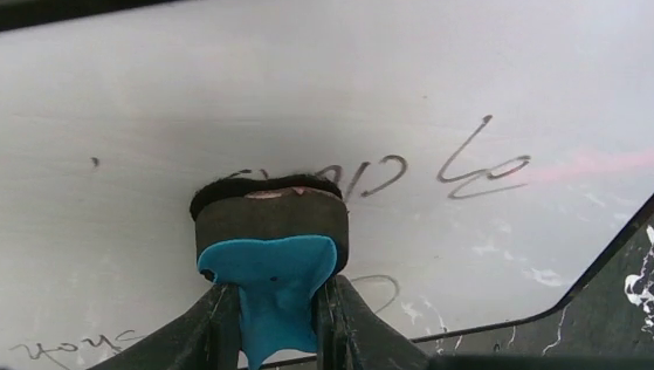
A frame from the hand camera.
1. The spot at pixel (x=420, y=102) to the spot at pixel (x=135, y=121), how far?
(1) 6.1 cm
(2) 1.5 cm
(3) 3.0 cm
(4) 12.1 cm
1
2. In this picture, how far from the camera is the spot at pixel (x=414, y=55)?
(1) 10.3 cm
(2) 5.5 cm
1
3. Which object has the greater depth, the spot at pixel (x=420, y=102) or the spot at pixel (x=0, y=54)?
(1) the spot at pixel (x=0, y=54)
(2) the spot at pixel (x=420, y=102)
2
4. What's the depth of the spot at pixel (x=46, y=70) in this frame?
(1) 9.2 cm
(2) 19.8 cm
1
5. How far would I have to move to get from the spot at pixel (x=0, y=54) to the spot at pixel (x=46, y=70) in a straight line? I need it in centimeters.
0.7 cm
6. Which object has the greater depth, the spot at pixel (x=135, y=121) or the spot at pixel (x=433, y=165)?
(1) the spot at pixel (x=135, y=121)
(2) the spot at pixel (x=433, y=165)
2
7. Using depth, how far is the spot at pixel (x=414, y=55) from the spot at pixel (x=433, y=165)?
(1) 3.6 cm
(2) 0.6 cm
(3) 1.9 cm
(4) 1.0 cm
1
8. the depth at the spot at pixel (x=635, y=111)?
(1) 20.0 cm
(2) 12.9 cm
2
